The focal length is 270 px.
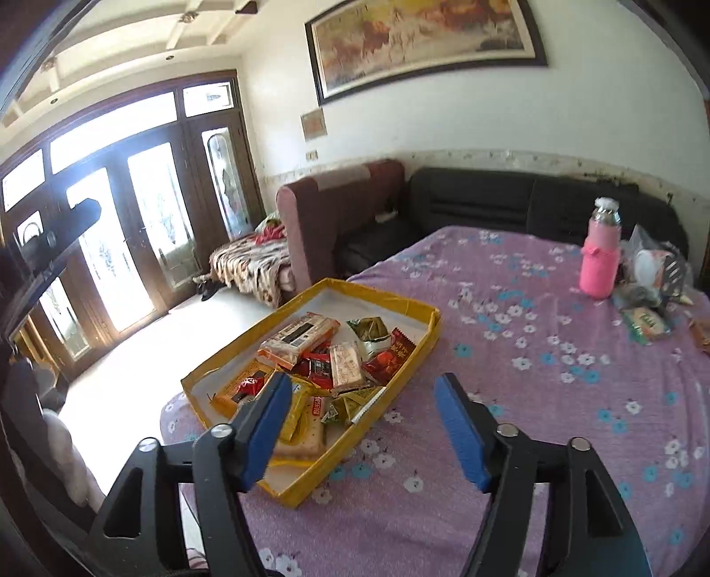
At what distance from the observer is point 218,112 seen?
227.5 cm

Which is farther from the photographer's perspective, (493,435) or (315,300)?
(315,300)

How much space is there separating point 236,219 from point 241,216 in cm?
7.6

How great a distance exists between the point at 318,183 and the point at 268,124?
1.94 meters

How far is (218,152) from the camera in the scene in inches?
97.67

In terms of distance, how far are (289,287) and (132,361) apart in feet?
5.49

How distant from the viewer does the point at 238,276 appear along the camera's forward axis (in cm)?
215.7

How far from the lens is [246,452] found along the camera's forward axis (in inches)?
2.58

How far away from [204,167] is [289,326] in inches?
119.99

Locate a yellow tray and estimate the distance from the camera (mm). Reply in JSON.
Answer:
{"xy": [391, 298], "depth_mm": 426}

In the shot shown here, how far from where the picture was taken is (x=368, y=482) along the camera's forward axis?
221 mm

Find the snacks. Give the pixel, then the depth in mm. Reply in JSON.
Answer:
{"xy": [329, 360], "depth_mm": 353}

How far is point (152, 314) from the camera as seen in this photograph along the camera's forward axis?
234.4 centimetres

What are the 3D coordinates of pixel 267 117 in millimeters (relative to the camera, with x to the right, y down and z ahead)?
(-1060, -2101, 2399)

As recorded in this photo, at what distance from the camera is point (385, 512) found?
0.626ft

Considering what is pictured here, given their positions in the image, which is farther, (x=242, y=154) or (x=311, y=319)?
(x=242, y=154)

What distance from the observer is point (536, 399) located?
26.0cm

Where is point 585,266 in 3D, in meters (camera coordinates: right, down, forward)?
(0.421, -0.074, 0.384)
